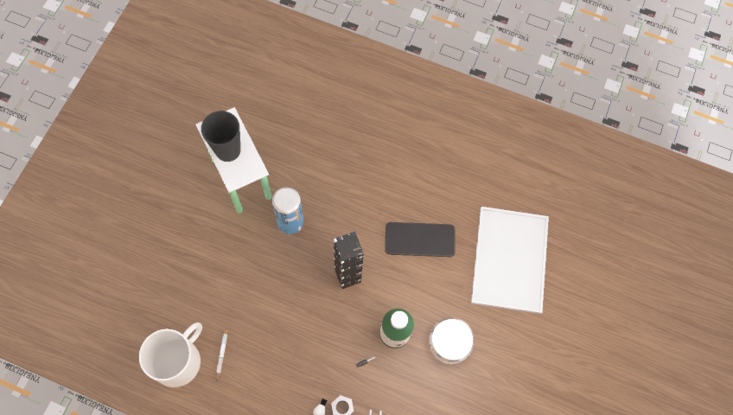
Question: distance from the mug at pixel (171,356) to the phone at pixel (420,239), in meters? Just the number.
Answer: 0.54

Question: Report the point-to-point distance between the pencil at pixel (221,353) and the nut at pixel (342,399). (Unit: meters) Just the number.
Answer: 0.25

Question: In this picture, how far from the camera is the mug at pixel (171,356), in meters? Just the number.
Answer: 1.43

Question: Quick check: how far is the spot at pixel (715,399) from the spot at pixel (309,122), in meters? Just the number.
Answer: 0.98

